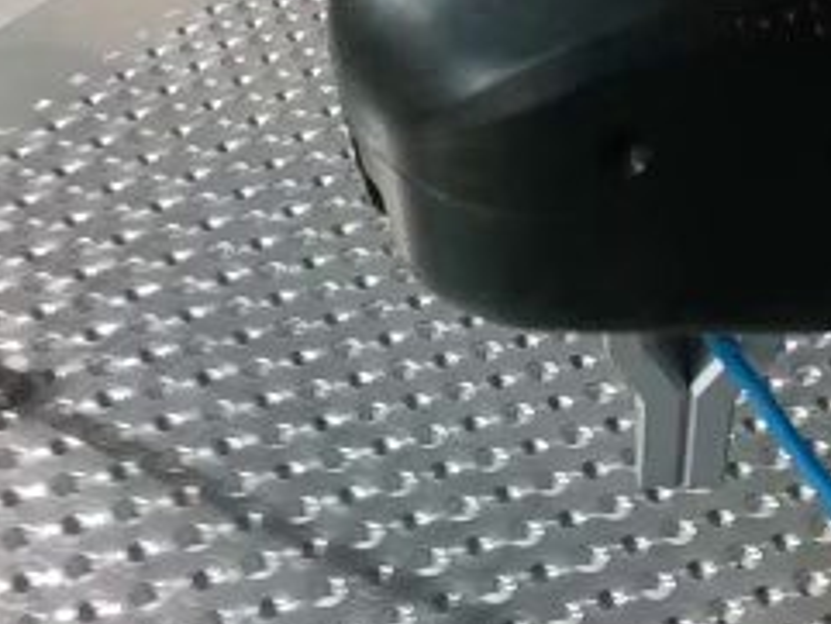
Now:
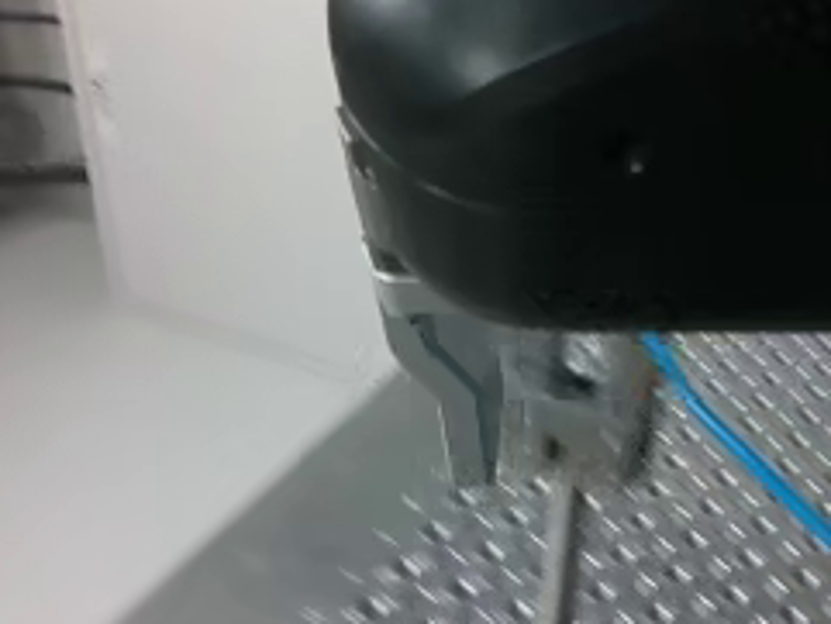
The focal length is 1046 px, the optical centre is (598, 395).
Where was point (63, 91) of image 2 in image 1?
out of view
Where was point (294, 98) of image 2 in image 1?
out of view
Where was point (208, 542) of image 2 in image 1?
out of view
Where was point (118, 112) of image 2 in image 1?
out of view
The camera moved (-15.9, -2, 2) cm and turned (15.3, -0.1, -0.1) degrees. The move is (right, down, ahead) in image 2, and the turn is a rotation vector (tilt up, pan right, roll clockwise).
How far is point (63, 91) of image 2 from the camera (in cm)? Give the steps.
In image 1: out of view, so can't triangulate
Estimated depth ≈ 177.6 cm
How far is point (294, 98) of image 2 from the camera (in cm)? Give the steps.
In image 1: out of view, so can't triangulate
Estimated depth ≈ 136.5 cm
